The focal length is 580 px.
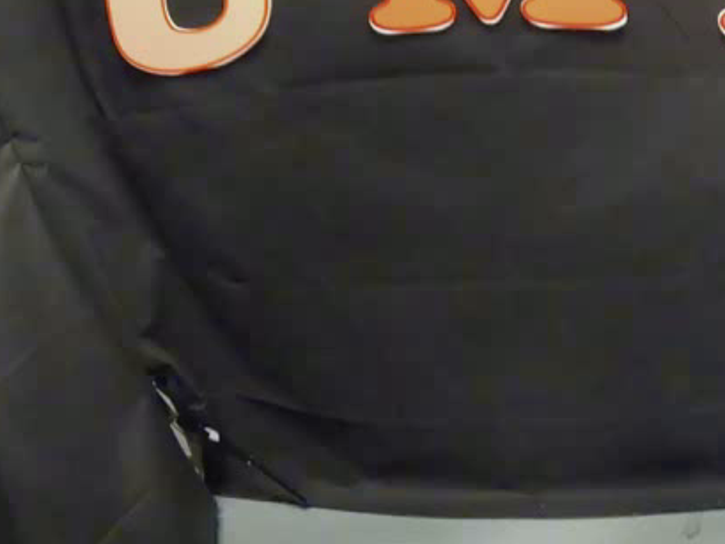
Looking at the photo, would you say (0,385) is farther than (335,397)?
No

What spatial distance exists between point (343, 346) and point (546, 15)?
2.215 ft

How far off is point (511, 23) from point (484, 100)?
0.432 ft

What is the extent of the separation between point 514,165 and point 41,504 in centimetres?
100.6

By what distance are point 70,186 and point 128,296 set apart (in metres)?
0.24

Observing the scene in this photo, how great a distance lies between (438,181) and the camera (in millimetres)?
804

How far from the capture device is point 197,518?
1.08m

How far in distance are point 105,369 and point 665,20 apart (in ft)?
3.58

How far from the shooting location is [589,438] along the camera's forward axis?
0.94 m

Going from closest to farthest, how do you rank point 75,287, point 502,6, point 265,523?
point 502,6, point 75,287, point 265,523

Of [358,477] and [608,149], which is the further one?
[358,477]

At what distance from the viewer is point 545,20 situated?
0.69 metres

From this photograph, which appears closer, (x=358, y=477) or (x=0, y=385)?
(x=0, y=385)

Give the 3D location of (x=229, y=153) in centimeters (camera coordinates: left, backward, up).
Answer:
(20.4, -84.2, 21.0)

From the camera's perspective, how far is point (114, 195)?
2.959ft

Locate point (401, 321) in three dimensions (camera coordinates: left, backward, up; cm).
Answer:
(-6.3, -91.1, -9.0)

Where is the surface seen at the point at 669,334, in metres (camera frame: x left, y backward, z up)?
(-0.501, -0.828, -0.103)

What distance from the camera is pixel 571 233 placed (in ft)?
2.61

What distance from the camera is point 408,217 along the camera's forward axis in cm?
83.6

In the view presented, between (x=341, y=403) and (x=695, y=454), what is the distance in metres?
0.71

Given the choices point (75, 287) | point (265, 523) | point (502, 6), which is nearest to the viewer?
point (502, 6)

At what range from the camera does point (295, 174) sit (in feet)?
2.76

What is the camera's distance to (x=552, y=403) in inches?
36.36
